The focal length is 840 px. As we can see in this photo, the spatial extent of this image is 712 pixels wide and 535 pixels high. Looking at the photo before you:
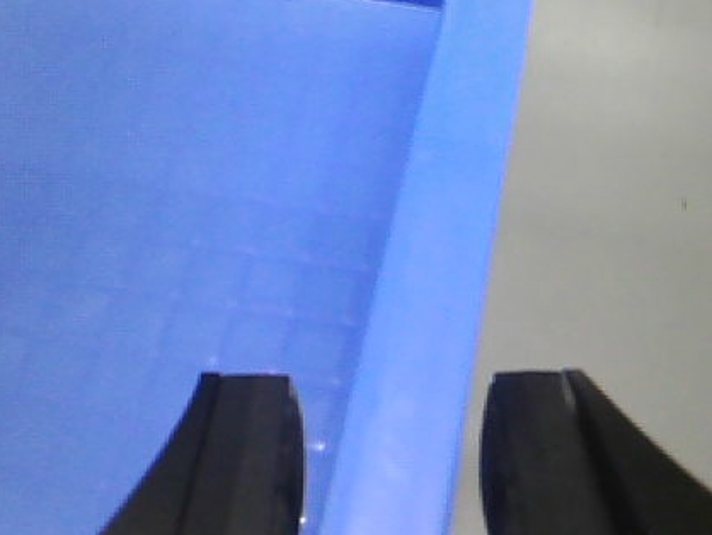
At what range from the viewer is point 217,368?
310 millimetres

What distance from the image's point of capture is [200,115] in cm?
32.3

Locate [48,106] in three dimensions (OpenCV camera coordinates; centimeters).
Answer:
(-12.1, -6.4, 33.3)

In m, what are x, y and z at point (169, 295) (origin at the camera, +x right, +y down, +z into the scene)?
(-0.062, 0.009, 0.285)

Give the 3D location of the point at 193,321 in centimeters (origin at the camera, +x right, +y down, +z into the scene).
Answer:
(-5.3, 1.7, 28.0)

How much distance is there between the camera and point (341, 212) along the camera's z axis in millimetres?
314

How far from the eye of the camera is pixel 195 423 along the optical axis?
0.102m

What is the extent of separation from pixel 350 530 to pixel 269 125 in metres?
0.219

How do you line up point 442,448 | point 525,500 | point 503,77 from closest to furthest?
point 525,500
point 442,448
point 503,77

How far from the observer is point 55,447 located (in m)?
0.260

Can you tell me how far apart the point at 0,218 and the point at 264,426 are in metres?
0.239

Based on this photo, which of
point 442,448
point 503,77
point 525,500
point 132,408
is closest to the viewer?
point 525,500

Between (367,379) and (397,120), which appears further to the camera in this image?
(397,120)

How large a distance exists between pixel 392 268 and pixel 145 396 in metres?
0.157

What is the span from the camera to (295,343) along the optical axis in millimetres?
285

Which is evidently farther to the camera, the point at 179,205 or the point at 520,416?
the point at 179,205

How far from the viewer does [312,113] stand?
12.99 inches

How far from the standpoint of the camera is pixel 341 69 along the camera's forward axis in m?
0.335

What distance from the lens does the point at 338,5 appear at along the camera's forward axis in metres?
0.341

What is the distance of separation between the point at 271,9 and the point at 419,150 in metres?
0.212

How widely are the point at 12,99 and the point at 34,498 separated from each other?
0.164 m

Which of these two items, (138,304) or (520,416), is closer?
(520,416)

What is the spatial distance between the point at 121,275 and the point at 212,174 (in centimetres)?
5.2
